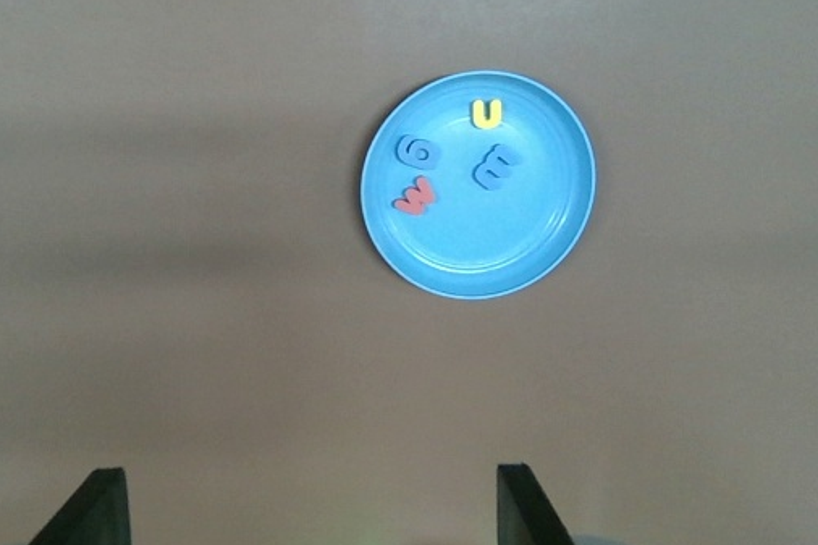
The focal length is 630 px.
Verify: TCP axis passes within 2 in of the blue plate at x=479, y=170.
no
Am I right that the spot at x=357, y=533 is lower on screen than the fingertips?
yes
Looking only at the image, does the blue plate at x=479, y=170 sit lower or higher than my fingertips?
higher
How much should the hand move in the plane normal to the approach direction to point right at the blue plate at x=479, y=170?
right: 11.9 cm and up: 8.1 cm
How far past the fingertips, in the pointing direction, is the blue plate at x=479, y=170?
38.0 cm
